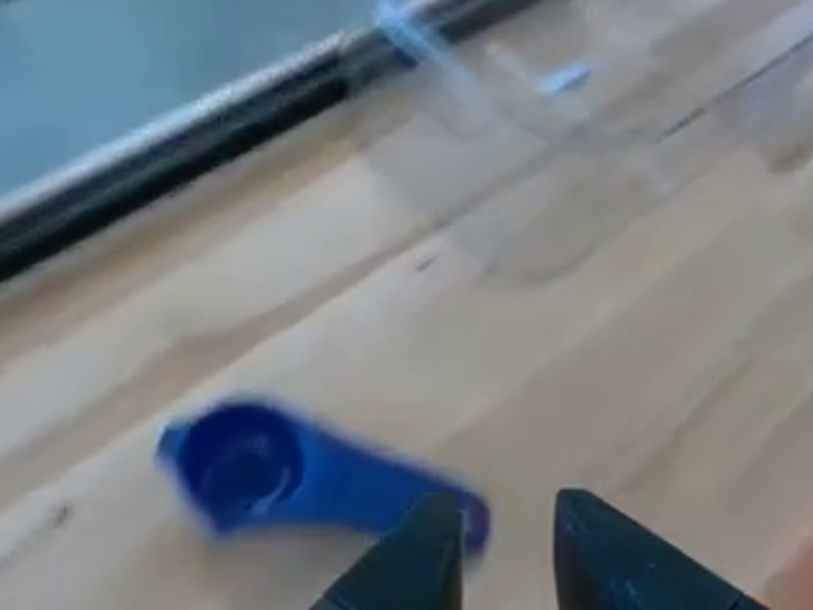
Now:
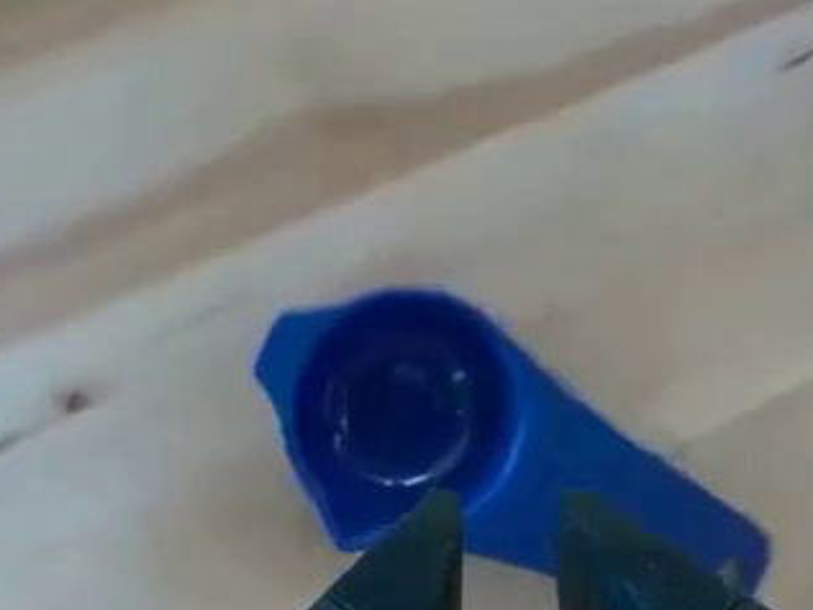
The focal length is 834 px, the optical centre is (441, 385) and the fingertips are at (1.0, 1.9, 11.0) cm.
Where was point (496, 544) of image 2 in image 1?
[301, 517]
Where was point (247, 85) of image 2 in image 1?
[140, 342]
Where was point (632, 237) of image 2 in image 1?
[361, 363]
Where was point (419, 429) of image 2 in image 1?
[258, 479]
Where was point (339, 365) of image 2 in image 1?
[209, 456]
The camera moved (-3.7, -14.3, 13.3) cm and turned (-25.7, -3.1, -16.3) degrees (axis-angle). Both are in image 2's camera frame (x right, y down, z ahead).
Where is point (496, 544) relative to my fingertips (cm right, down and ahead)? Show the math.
Match in image 1: (301, 517)
Lens distortion: small
Corrected for the turn = (301, 517) rotated by (25.7, 3.1, 16.3) degrees = (365, 100)
Parallax in y = 100 - 544 = -444 px
Pixels from centre = 100 - 385 = -285 px
Depth = (focal length × move down - pixels from centre × move ahead) / parallax = (834 × (-14.3) - (-285) × 13.3) / (-444) = (-11926.2 - (-3790.5)) / (-444) = -8135.7 / (-444) = 18.3 cm
Right of the camera = (x - centre x) × depth / focal length = (496 - 441) × 18.3 / 834 = 1.2 cm
Down from the camera = (y - centre y) × depth / focal length = (544 - 385) × 18.3 / 834 = 3.5 cm
From the fingertips = (right, down, depth) - fingertips = (1.2, 3.5, 18.3) - (1.0, 1.9, 11.0) = (0.2, 1.6, 7.3) cm
If I closed now, would that point be between the fingertips? no
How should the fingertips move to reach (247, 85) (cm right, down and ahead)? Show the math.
Match in image 1: (140, 342)
Lens distortion: small
Corrected for the turn = (140, 342) rotated by (25.7, 3.1, 16.3) degrees = (232, -156)
Parallax in y = -156 - 85 = -241 px
Pixels from centre = -156 - 385 = -541 px
Depth = (focal length × move down - pixels from centre × move ahead) / parallax = (834 × (-14.3) - (-541) × 13.3) / (-241) = (-11926.2 - (-7195.3)) / (-241) = -4730.9 / (-241) = 19.6 cm
Right of the camera = (x - centre x) × depth / focal length = (247 - 441) × 19.6 / 834 = -4.6 cm
Down from the camera = (y - centre y) × depth / focal length = (85 - 385) × 19.6 / 834 = -7.1 cm
From the fingertips = (right, down, depth) - fingertips = (-4.6, -7.1, 19.6) - (1.0, 1.9, 11.0) = (-5.6, -9.0, 8.6) cm
If I closed now, would that point be between the fingertips? no
